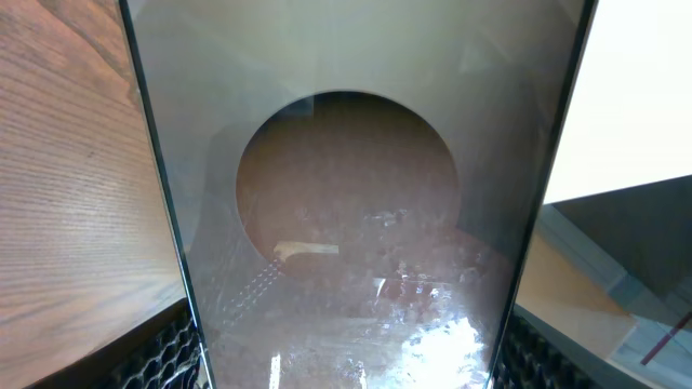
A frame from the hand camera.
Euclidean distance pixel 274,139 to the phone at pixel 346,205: 0.020m
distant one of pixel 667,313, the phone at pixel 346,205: pixel 667,313
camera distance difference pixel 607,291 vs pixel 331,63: 0.838m
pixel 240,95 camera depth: 0.067m
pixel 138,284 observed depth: 0.386m
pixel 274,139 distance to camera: 0.070m
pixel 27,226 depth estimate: 0.206m
